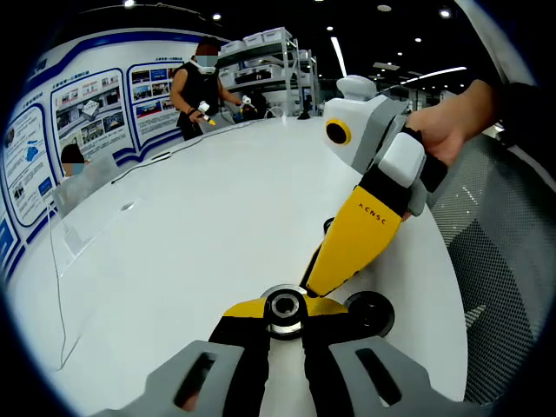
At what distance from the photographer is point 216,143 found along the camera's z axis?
76.4cm

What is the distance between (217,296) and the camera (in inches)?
5.79

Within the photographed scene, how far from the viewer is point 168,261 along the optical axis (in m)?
0.186

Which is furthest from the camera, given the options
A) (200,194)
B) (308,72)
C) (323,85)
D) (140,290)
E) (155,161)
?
(323,85)

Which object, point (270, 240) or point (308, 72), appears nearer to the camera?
point (270, 240)

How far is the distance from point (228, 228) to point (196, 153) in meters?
0.566

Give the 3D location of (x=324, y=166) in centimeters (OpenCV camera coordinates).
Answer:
(9.3, -10.0, 38.3)

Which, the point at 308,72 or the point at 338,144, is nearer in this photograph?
the point at 338,144

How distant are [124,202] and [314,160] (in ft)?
1.649

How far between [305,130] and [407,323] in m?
0.851

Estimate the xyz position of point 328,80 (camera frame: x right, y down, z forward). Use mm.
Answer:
(1498, -4207, 4603)

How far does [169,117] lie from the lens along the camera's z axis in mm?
1826

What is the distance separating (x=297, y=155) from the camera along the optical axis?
0.462 metres

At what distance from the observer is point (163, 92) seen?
158.6cm

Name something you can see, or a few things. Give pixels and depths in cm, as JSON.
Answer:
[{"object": "wheel", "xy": [284, 305], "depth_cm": 11.8}]

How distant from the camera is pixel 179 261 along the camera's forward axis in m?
0.185

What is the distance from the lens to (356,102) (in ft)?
0.417

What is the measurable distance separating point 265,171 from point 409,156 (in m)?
0.333
